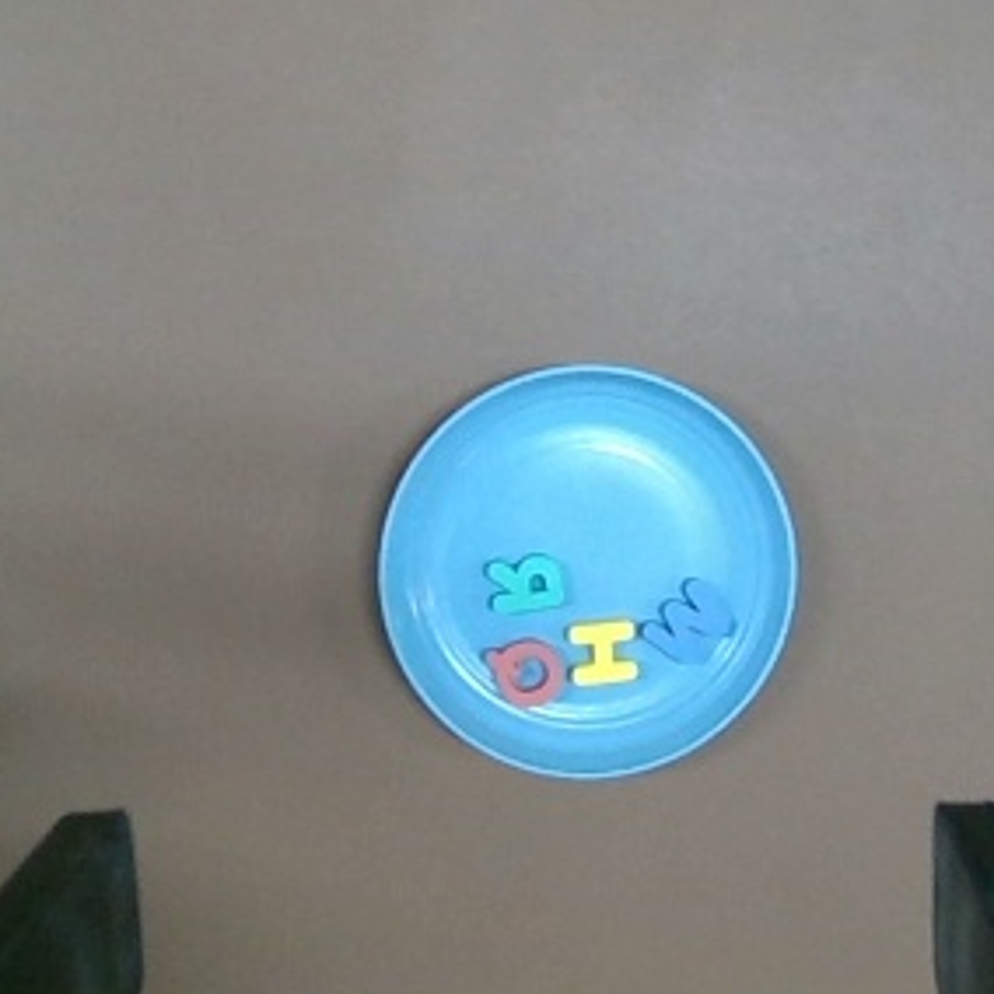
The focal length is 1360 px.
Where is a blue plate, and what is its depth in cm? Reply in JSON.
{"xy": [593, 544], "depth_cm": 65.8}
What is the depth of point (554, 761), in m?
0.648
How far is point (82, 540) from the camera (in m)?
0.652
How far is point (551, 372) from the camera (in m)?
0.636
